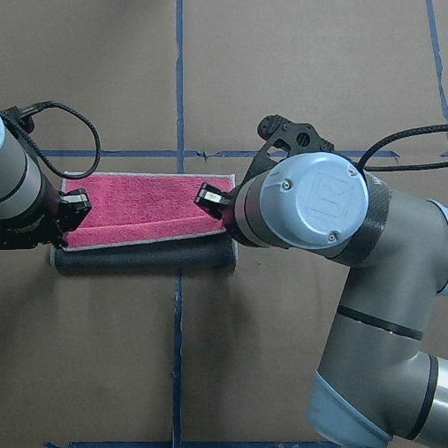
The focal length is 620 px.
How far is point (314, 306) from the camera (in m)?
0.819
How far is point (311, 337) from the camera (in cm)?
80.6
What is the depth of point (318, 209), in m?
0.476
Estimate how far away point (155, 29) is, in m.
0.975
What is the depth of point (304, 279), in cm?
83.0
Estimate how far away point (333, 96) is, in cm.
93.5
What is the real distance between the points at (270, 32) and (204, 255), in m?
0.395
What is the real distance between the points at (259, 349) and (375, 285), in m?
0.308
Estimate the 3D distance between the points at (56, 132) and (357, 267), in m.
0.532
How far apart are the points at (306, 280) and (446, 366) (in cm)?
32.2
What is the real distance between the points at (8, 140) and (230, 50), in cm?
51.1
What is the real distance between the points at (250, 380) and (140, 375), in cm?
14.0
